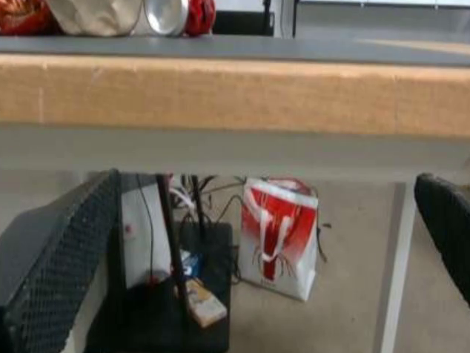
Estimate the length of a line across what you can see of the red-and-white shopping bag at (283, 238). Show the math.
Actual span ~ 29.1 cm
Edges: (241, 236), (317, 241)
Span in the image = sqrt((317 - 241)**2 + (241 - 236)**2) = 76 px
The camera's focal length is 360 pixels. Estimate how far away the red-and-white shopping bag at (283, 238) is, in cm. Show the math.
Depth = focal length * actual span / span in the image = 360 * 29.1 / 76 = 137.8 cm
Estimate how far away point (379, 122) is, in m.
0.15
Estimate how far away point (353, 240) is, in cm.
178.1
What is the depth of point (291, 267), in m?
1.34
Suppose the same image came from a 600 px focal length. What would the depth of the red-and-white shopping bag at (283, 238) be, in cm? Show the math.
Depth = focal length * actual span / span in the image = 600 * 29.1 / 76 = 229.7 cm
